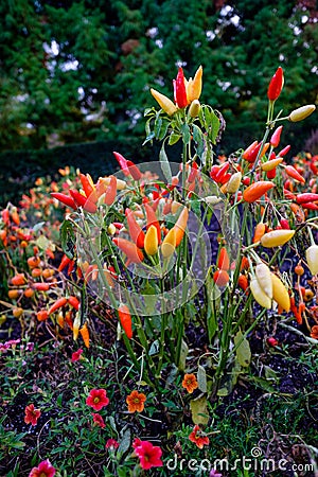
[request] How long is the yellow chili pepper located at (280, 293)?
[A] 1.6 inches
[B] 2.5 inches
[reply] [A]
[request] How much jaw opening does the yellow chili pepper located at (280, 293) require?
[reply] 0.7 inches
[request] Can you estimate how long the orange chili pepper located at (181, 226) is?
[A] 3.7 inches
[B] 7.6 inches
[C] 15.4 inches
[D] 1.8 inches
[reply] [D]
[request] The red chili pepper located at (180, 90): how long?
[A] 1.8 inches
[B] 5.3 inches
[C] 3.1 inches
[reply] [A]
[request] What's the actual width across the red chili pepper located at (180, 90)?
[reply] 0.5 inches
